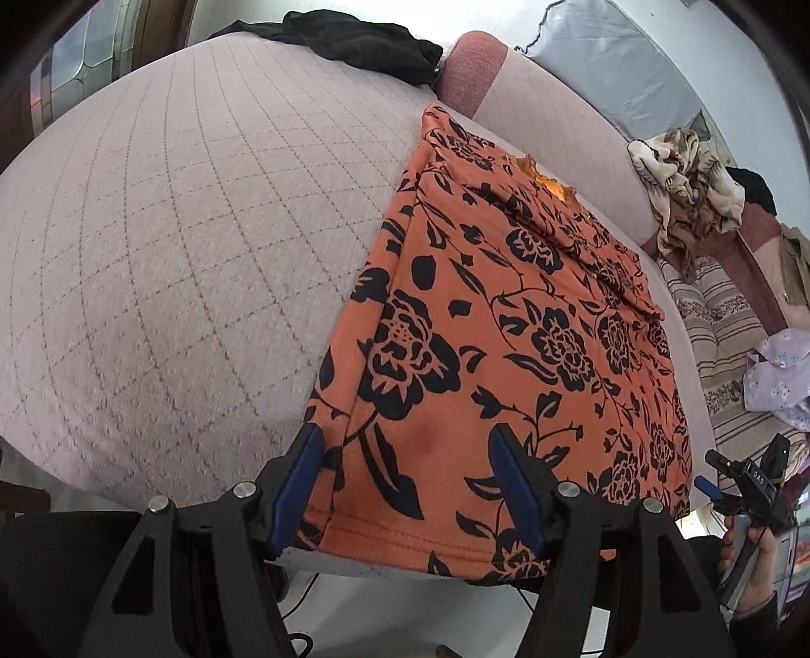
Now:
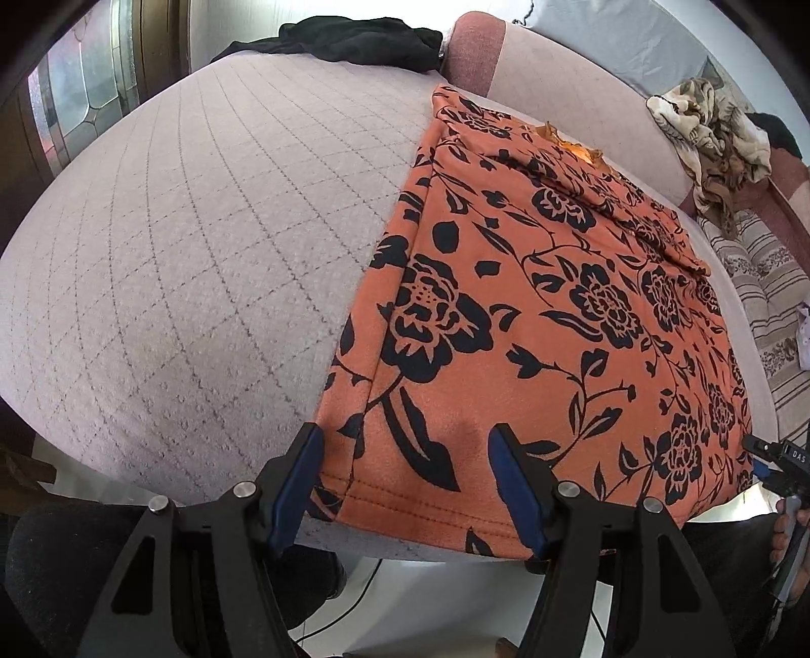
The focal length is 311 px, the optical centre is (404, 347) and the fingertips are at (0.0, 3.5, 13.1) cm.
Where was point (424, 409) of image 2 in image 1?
[395, 445]
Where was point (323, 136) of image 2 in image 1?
[312, 143]
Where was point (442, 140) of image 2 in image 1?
[429, 166]
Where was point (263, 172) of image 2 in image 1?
[248, 175]
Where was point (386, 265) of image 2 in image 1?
[367, 299]
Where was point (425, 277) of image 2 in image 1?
[402, 314]
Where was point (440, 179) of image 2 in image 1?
[423, 208]
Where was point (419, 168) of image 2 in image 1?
[404, 194]
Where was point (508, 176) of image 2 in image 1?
[486, 211]
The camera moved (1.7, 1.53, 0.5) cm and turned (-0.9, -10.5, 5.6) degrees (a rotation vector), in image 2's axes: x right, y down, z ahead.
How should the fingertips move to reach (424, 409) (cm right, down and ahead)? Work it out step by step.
Match in image 1: (395, 445)
Lens distortion: small
Corrected for the turn = (395, 445) rotated by (0.9, 10.5, -5.6) degrees = (462, 439)
Disparity in x = 462 - 424 = 38 px
Pixels from centre = 462 - 404 = 58 px
Depth = (focal length · move right - pixels from centre · move ahead) / disparity = (311 · 1.7 - 58 · 0.5) / 38 = (528.7 - 29) / 38 = 499.7 / 38 = 13.2 cm
Right of the camera = (x - centre x) · depth / focal length = (424 - 404) · 13.2 / 311 = 0.8 cm
Down from the camera = (y - centre y) · depth / focal length = (409 - 347) · 13.2 / 311 = 2.6 cm
From the fingertips = (right, down, depth) - fingertips = (0.8, 2.6, 13.2) - (0.0, 3.5, 13.1) = (0.8, -0.9, 0.1) cm
Would the fingertips close on that exact spot? yes
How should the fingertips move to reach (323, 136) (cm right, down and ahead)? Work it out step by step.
Match in image 1: (312, 143)
Lens distortion: too large to triangulate
Estimated depth ≈ 23.4 cm
Right of the camera ≈ -7.5 cm
Down from the camera ≈ -19.7 cm
From the fingertips = (right, down, depth) - fingertips = (-7.5, -19.7, 23.4) - (0.0, 3.5, 13.1) = (-7.5, -23.2, 10.3) cm
Would the fingertips close on that exact spot? no
